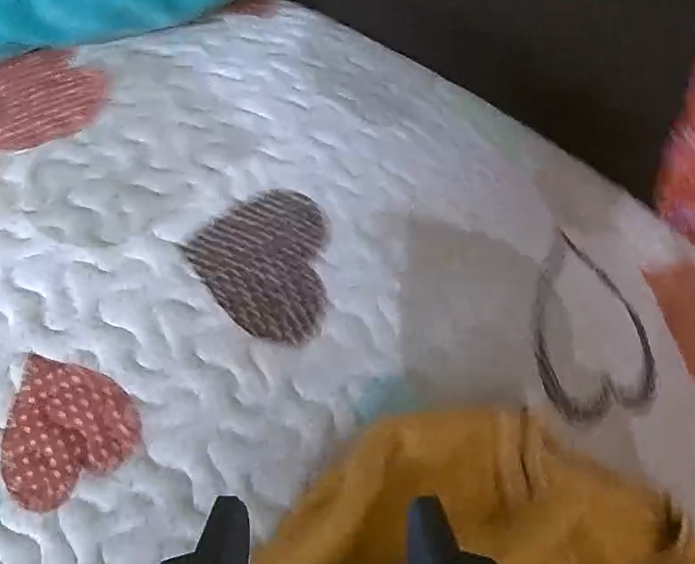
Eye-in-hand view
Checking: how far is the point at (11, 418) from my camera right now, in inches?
7.5 in.
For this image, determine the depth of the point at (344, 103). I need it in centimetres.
34.3 cm.
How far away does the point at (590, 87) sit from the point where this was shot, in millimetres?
347 mm.
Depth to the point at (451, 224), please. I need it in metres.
0.321 m.
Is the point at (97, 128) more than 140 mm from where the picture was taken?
Yes.
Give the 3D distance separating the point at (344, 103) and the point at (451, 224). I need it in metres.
0.105 m.
